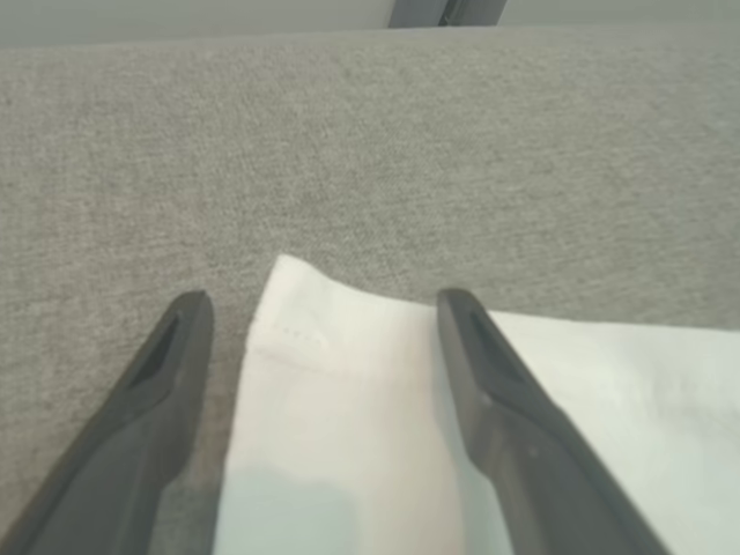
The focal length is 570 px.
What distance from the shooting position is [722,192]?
16.6 centimetres

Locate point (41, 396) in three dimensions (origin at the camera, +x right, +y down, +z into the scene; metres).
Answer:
(-0.053, 0.019, 0.088)

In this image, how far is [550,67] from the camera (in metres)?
0.191

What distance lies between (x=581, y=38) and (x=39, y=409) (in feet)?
0.696

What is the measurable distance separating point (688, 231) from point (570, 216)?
3.6cm

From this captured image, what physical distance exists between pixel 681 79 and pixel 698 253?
92 mm

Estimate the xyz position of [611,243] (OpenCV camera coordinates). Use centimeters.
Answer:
(5.9, -0.8, 14.0)

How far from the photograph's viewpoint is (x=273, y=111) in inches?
5.54

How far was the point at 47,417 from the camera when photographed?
8.6 centimetres

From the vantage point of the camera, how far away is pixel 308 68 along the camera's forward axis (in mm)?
158

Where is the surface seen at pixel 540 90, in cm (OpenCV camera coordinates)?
(5.4, -6.0, 18.0)

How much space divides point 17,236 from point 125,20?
1.161 feet

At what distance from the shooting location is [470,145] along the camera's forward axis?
0.151 metres

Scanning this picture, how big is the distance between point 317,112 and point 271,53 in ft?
0.100

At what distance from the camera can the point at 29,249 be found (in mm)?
103

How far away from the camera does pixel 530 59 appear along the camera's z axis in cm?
19.3

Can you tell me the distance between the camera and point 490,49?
19.1cm
